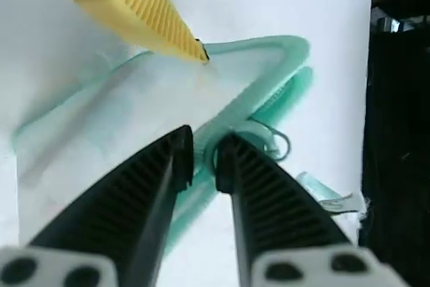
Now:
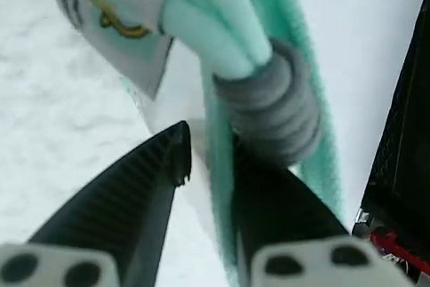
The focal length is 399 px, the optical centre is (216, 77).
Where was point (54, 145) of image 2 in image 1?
hidden
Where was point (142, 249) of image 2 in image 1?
on the gripper
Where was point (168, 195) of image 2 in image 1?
on the gripper
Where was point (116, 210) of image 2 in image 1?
on the gripper
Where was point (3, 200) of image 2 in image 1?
hidden
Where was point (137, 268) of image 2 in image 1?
on the gripper
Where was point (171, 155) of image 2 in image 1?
on the gripper
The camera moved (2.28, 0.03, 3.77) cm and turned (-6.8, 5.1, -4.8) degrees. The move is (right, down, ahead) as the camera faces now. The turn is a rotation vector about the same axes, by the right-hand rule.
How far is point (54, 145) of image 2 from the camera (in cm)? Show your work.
Match in image 1: hidden, so can't triangulate
Estimated depth ≈ 29.2 cm
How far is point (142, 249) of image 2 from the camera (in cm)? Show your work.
Match in image 1: it moves with the camera, so can't triangulate
Estimated depth ≈ 9.1 cm
